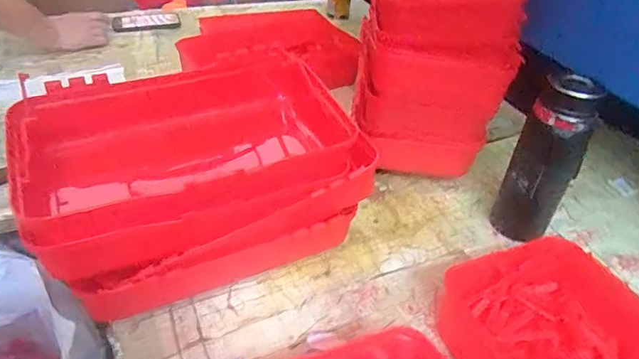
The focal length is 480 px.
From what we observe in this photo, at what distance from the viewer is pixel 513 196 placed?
0.690 m

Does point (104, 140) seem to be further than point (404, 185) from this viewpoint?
No

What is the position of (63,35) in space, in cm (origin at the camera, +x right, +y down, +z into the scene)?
(-55.4, -31.2, 102.4)

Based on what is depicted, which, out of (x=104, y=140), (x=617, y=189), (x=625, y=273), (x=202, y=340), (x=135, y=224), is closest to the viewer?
(x=135, y=224)

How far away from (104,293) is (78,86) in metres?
0.241

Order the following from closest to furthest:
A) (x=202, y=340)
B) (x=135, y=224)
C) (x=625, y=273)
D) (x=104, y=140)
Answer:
(x=135, y=224) < (x=202, y=340) < (x=104, y=140) < (x=625, y=273)

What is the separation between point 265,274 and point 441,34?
0.398m

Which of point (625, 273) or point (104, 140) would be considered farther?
point (625, 273)

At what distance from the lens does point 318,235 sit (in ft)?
1.952

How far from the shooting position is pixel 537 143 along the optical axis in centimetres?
64.0

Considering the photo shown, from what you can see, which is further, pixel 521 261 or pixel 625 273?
pixel 625 273

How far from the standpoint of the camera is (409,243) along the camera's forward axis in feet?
2.240

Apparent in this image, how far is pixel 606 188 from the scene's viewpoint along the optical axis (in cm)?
81.8

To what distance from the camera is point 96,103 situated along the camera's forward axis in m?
0.566

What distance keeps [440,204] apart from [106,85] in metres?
0.506

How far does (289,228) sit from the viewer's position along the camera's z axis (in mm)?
560

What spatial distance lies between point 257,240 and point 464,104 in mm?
358

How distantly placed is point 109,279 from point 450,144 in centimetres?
49.7

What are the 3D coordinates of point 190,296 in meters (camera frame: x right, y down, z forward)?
(-0.154, 0.139, 0.570)

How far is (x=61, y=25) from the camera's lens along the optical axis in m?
1.019

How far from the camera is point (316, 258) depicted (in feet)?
2.113

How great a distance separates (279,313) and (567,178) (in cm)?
42.9

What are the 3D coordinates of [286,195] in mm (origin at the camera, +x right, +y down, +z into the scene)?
(-36, 17, 523)
